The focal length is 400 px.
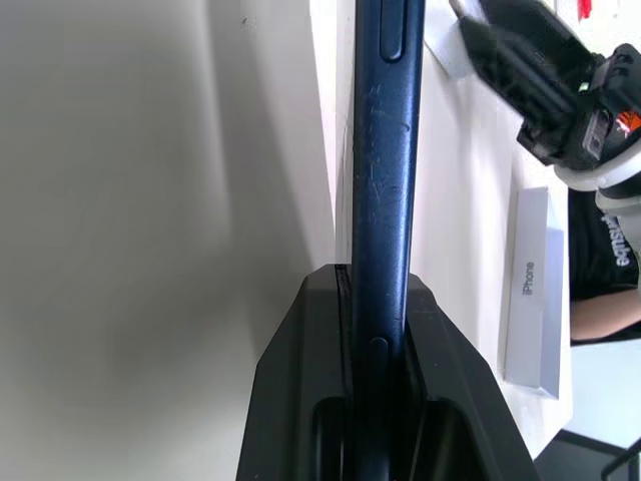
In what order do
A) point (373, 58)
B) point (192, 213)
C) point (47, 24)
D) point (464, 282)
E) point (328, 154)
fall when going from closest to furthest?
1. point (373, 58)
2. point (47, 24)
3. point (192, 213)
4. point (328, 154)
5. point (464, 282)

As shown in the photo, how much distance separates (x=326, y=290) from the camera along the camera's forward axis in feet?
0.259

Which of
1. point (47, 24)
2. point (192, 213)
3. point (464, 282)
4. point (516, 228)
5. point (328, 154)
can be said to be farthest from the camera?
point (516, 228)

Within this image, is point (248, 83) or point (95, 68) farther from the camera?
point (248, 83)

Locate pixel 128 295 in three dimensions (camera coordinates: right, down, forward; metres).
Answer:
(-0.047, 0.013, 0.095)

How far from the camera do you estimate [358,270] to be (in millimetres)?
63

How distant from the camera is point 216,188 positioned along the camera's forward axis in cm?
11.7

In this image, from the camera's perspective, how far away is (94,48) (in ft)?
0.305

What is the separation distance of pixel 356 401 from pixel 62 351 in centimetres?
6.6

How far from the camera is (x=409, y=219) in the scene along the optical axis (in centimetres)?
6.4

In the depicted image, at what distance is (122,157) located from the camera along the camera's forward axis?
0.097 m

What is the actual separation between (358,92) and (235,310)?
0.077 meters

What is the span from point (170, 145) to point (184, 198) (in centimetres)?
1.5

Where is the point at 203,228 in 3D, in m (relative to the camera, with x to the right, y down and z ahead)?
(-0.034, -0.004, 0.112)

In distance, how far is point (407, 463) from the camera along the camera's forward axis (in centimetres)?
6.3

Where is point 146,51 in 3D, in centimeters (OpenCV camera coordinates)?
(-4.6, -5.1, 10.3)

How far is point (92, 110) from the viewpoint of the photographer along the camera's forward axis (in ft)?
0.302

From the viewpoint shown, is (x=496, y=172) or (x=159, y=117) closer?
(x=159, y=117)

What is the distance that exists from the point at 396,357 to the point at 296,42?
129 mm

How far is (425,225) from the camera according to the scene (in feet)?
0.762

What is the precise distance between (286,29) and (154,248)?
97 mm

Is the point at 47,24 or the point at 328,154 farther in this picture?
the point at 328,154

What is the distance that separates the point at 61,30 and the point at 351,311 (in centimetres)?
9.0
